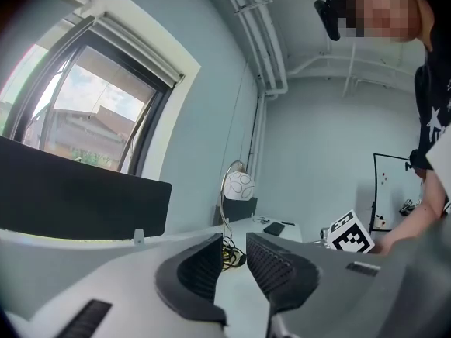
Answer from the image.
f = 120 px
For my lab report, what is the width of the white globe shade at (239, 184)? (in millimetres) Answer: Close to 114 mm.
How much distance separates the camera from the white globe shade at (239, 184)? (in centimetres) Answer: 43.3 cm or so.
